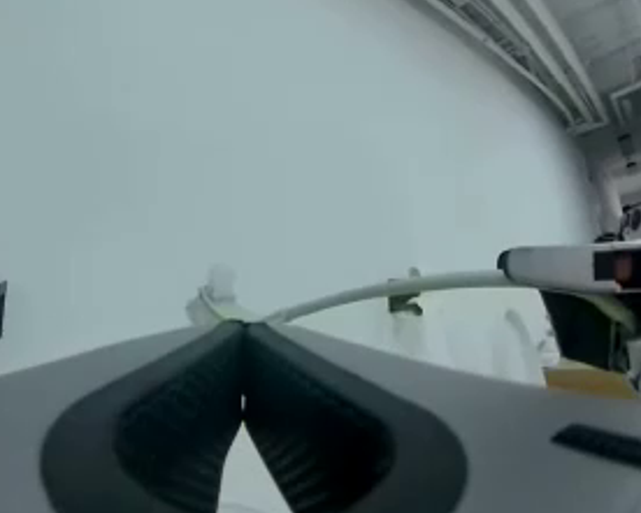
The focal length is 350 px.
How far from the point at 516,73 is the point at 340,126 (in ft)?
8.201

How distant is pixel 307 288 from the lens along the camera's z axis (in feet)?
2.856

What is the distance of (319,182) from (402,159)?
433 mm

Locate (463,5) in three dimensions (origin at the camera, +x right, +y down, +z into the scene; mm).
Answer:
(955, -1432, 1778)

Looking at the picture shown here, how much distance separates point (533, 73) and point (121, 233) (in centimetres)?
319.2

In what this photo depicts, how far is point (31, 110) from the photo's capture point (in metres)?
0.456

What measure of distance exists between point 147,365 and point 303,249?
2.565 feet

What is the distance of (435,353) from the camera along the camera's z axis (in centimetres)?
123.5

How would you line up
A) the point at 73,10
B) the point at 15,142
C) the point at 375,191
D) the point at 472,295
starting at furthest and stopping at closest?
the point at 472,295 > the point at 375,191 > the point at 73,10 > the point at 15,142

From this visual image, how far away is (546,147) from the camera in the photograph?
8.942ft

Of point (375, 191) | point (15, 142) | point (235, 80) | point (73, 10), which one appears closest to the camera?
point (15, 142)

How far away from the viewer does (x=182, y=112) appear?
2.194 feet

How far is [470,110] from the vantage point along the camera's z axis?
5.653 ft

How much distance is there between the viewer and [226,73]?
0.752 metres

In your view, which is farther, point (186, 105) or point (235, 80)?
point (235, 80)

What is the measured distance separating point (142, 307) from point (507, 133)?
2.244 m

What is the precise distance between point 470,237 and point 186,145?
122.2 centimetres

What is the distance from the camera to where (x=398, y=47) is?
1332 millimetres

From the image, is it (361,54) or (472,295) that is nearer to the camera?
(361,54)

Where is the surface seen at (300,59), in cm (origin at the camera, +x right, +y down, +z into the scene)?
(-3.8, -57.7, 93.2)

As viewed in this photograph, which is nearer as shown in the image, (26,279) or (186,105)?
(26,279)

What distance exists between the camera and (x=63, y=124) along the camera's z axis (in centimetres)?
50.0

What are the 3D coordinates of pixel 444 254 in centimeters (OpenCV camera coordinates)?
(45.3, 0.2, 132.4)
